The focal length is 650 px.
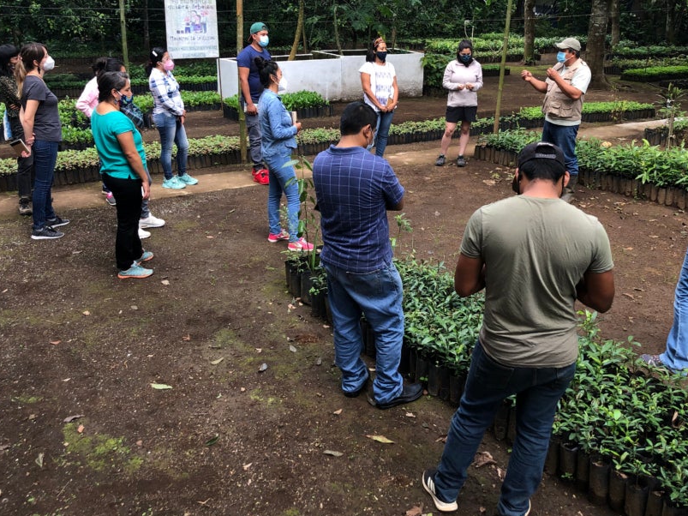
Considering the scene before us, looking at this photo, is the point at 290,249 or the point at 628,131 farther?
the point at 628,131

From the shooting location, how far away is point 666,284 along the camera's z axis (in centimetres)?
572

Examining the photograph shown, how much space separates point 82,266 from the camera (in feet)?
20.0

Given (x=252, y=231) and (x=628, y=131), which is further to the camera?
(x=628, y=131)

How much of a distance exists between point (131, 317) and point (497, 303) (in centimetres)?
337

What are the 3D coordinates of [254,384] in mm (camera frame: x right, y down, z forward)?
(-580, 816, 4284)

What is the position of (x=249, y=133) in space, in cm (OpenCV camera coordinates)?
(-126, -167, 874)

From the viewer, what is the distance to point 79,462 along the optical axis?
361 centimetres

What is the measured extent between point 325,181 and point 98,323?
7.97ft

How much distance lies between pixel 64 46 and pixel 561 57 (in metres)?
20.7

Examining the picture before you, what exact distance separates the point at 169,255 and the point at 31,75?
2.10 m

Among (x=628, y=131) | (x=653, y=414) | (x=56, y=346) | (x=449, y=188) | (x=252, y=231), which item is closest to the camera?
(x=653, y=414)

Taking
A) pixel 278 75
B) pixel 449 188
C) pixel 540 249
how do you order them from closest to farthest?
1. pixel 540 249
2. pixel 278 75
3. pixel 449 188

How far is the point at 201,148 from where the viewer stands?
9574 mm

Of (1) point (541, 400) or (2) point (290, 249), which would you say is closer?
(1) point (541, 400)

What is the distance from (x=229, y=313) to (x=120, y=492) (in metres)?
2.00

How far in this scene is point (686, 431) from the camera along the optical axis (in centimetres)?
334

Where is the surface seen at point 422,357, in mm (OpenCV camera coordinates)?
(509, 635, 4200)

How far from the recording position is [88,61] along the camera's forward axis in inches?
854

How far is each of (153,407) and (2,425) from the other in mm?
835

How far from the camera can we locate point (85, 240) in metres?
6.68

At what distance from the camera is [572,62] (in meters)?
6.97

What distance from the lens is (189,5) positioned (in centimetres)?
1418
